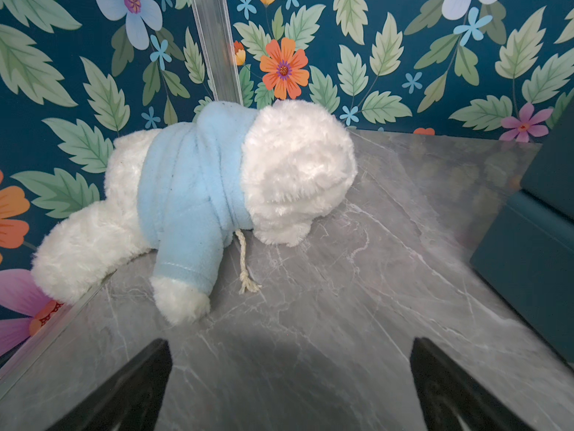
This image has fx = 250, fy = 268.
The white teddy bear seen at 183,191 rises 112 millimetres from the table.
